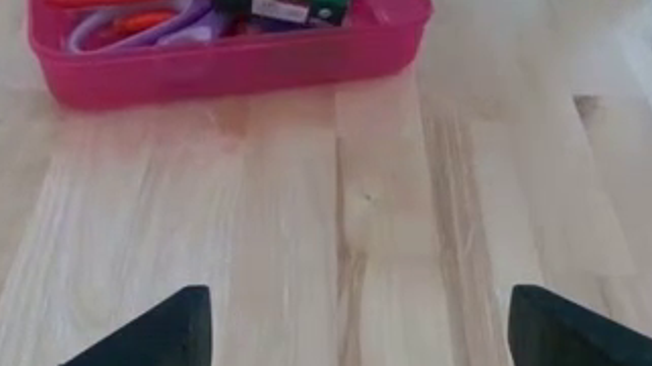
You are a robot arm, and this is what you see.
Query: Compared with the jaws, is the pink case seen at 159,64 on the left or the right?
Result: Left.
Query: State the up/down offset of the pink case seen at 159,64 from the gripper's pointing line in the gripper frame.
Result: Up: 0.8 centimeters.
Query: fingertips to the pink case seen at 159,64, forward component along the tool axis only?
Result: 23.7 centimeters.
